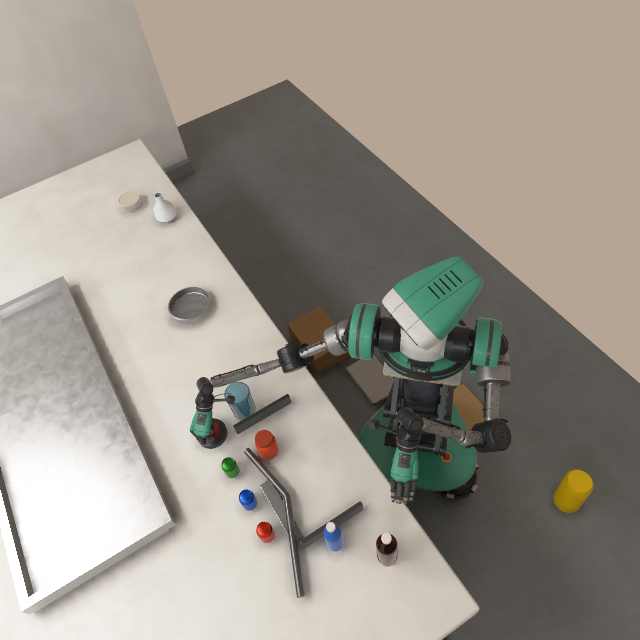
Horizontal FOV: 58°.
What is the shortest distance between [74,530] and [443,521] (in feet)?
5.237

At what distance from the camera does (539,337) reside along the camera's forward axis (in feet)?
10.586

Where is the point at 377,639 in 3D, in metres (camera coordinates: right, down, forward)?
(0.173, 0.960, 1.733)

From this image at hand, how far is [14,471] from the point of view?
216.7 cm

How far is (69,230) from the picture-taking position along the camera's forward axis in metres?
2.989

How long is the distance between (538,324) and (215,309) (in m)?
1.851

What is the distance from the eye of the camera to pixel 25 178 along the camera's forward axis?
3807mm

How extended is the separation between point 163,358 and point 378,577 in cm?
123.0

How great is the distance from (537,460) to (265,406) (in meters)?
1.457

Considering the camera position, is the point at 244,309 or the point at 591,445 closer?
the point at 244,309

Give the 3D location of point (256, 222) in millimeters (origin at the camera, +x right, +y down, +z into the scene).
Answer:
(-444, -681, 4028)

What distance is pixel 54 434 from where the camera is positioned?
7.363ft

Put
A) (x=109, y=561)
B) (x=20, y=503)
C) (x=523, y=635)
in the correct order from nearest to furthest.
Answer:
(x=109, y=561) → (x=20, y=503) → (x=523, y=635)

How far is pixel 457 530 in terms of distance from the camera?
2.656 m

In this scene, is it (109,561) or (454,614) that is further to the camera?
(109,561)

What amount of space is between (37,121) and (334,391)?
2.507 m

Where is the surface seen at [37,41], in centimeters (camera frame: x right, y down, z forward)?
(-162.6, -160.3, 331.9)

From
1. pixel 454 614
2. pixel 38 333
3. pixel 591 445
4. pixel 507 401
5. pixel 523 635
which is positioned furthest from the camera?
pixel 507 401

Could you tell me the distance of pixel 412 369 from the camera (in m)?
1.968

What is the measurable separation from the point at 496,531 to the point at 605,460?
653 mm

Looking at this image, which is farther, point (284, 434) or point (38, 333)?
point (38, 333)

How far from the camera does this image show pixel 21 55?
3.323 metres

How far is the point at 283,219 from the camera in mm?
4018
